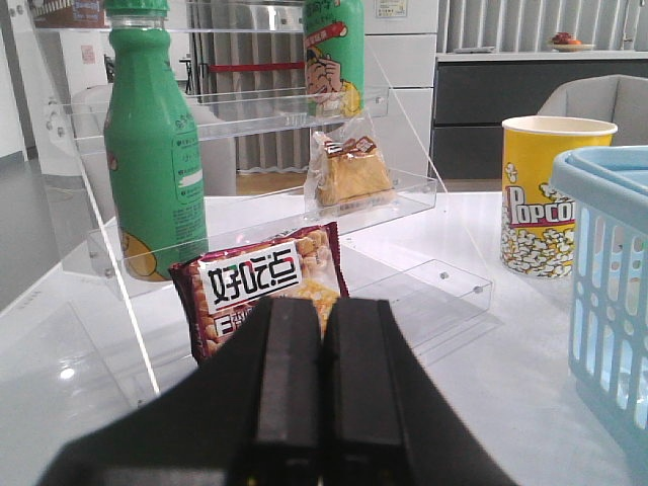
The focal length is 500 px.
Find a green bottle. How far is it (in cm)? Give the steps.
Location: (149, 131)
Edge pixels: (106, 144), (197, 131)
Size in the image = sqrt((197 - 106)^2 + (144 - 131)^2) = 92 px
True size ≈ 6.3 cm
Depth = focal length * true size / size in the image = 500 * 6.3 / 92 = 34.2 cm
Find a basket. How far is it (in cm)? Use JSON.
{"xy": [603, 177], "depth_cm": 31.8}
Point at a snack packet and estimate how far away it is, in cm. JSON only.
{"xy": [219, 284], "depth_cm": 35.1}
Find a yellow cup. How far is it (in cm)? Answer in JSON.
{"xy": [537, 213], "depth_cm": 56.7}
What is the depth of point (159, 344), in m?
0.477
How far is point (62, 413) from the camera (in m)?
0.390
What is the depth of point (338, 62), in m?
0.521
